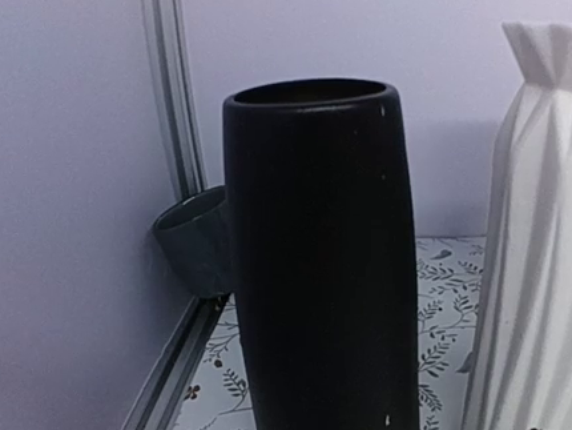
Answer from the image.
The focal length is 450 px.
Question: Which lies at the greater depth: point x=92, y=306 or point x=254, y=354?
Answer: point x=92, y=306

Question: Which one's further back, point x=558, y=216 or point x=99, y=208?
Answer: point x=99, y=208

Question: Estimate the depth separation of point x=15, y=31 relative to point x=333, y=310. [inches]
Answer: 3.0 inches

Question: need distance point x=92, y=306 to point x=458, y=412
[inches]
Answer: 11.0 inches

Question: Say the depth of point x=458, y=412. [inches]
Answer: 10.6 inches

